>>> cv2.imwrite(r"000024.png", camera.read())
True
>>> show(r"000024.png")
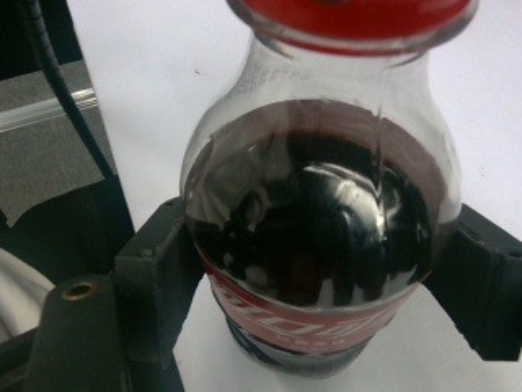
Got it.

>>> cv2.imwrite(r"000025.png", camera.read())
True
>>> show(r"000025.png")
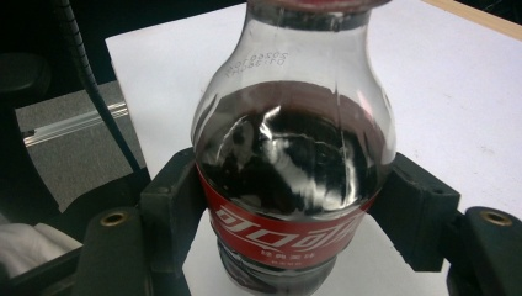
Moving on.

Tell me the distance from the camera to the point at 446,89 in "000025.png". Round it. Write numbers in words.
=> Twenty-nine centimetres.
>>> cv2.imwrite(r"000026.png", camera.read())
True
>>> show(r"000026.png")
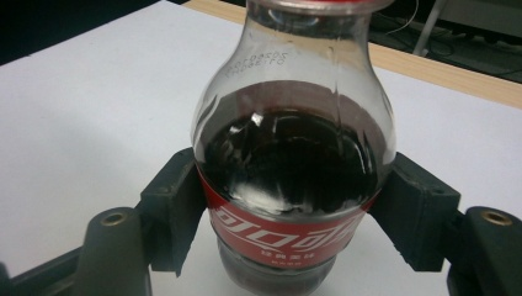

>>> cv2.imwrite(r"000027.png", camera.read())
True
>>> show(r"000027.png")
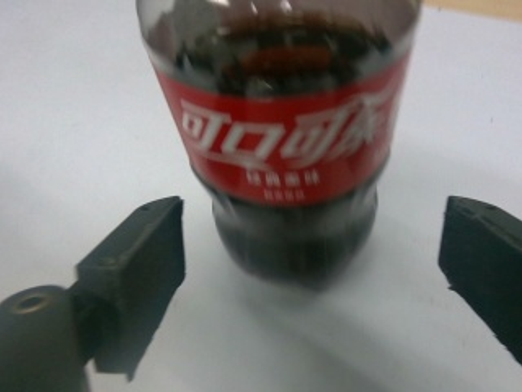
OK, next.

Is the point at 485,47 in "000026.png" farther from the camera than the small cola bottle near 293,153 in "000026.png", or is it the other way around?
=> The point at 485,47 in "000026.png".
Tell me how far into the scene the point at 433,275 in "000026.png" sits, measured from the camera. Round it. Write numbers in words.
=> Seventeen centimetres.
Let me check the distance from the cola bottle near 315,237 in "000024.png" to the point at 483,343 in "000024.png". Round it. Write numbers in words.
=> Five centimetres.
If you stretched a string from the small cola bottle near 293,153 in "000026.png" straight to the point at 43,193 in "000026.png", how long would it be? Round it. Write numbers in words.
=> Twenty-five centimetres.
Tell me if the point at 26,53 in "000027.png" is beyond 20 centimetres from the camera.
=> Yes.
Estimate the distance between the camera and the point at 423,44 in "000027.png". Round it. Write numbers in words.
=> Twenty-four centimetres.
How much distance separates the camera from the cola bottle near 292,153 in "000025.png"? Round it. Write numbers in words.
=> Seven centimetres.
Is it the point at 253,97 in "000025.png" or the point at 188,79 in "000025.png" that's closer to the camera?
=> The point at 253,97 in "000025.png".
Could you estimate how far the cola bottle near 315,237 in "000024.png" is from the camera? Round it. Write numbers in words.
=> Seven centimetres.
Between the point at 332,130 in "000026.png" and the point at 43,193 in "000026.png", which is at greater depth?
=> The point at 43,193 in "000026.png".
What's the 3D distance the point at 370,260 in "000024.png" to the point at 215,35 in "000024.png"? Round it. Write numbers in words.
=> Thirty-two centimetres.
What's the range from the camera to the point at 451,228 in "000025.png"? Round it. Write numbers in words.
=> Seven centimetres.
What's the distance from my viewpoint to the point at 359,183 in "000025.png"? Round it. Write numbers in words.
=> Seven centimetres.
